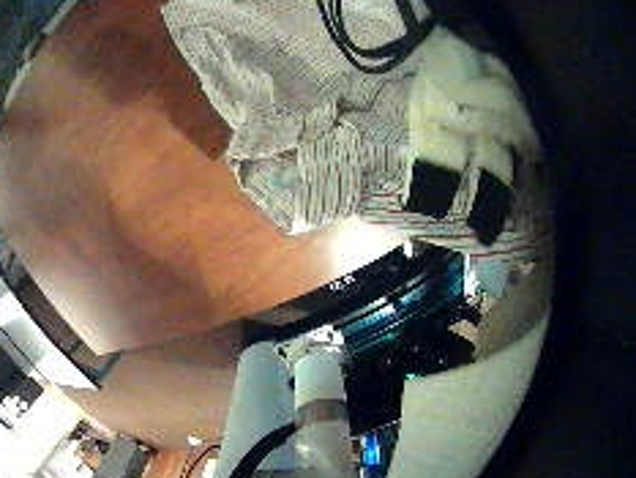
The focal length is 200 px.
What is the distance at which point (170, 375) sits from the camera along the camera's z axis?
131.8cm

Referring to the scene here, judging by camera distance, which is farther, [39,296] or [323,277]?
[39,296]

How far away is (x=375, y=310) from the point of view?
433 millimetres

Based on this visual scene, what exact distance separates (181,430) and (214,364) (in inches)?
86.75

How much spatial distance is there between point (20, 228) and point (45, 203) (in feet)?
0.495

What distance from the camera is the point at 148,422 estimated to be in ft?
5.757

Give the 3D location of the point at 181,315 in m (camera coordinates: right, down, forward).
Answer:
(-0.213, 0.135, 0.277)

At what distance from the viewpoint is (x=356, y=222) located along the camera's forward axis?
0.947 ft

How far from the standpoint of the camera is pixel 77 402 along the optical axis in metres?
1.447

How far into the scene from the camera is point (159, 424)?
70.69 inches

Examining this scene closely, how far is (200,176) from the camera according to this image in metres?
0.214

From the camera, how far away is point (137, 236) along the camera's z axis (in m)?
0.211

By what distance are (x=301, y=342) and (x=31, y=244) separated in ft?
2.118

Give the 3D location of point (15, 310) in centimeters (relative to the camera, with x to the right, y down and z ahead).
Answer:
(-102.3, 29.4, 12.6)

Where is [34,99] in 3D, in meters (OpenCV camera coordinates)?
(-0.396, -0.270, 0.061)

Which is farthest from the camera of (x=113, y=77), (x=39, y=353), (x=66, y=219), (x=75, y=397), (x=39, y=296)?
(x=75, y=397)

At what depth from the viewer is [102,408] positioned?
5.048 feet

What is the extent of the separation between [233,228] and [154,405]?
3.033 meters

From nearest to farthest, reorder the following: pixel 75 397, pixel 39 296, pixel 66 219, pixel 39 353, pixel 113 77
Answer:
pixel 113 77, pixel 66 219, pixel 39 353, pixel 39 296, pixel 75 397

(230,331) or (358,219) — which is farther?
(230,331)

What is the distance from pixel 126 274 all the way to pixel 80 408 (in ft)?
20.566

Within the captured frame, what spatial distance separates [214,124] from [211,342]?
1473mm

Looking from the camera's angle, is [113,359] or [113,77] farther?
[113,359]
